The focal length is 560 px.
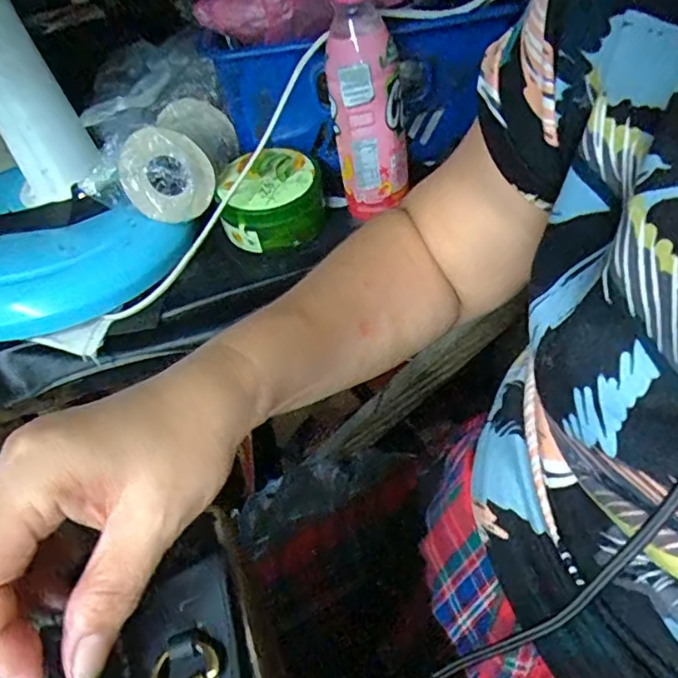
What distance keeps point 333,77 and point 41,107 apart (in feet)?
1.001

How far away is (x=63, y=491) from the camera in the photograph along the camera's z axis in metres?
0.177

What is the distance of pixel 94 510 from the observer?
0.188 m

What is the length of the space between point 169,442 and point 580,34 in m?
0.211

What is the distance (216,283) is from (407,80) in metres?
0.258

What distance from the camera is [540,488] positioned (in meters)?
0.271

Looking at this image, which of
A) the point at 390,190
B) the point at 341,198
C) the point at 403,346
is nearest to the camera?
the point at 403,346

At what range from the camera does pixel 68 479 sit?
7.00 inches

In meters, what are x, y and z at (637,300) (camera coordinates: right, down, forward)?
(0.107, -0.014, 0.202)

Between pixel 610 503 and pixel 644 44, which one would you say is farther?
pixel 610 503

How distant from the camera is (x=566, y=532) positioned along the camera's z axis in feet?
0.824

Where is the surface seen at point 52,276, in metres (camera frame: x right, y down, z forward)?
(-0.249, -0.055, 0.489)

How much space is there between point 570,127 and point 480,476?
18.1 cm

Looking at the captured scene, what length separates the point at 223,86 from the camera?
0.554 meters

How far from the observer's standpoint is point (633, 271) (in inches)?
7.87

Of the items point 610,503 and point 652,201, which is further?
point 610,503

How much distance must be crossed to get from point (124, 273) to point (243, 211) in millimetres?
121

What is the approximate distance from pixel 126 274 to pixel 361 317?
29.4 centimetres

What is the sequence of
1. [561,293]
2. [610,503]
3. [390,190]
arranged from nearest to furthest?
[610,503] < [561,293] < [390,190]

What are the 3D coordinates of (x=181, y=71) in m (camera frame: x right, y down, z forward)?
(-0.165, -0.281, 0.589)

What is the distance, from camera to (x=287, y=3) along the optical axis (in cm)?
51.8

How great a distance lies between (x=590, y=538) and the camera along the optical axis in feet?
0.788
